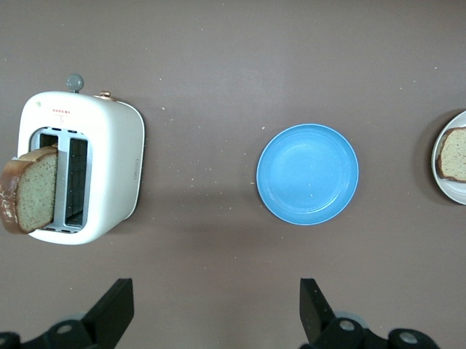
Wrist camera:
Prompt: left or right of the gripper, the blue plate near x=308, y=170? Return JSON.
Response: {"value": "right"}

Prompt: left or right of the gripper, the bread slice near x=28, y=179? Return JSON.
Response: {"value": "left"}

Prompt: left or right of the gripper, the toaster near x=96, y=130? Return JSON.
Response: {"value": "left"}

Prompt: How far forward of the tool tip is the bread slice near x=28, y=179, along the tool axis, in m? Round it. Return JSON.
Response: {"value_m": 0.18}

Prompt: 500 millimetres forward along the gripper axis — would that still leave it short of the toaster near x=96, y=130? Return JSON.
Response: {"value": false}

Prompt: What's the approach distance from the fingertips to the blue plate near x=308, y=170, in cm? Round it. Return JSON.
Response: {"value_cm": 40}

